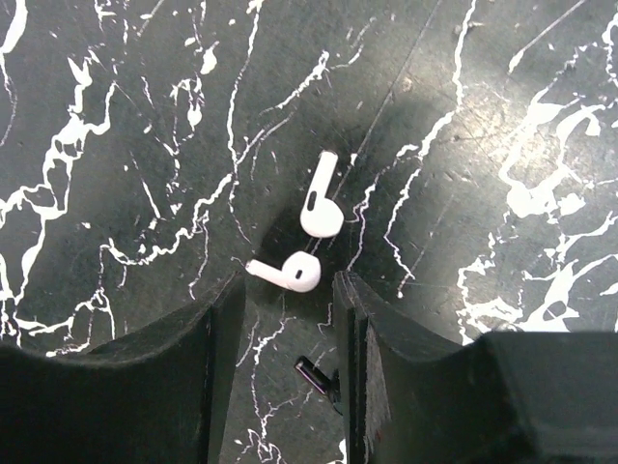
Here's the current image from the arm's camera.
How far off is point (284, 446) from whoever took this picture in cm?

19.5

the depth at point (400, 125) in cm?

14.1

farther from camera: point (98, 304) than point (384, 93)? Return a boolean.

true

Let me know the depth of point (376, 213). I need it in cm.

15.1

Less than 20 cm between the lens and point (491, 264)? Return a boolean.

true

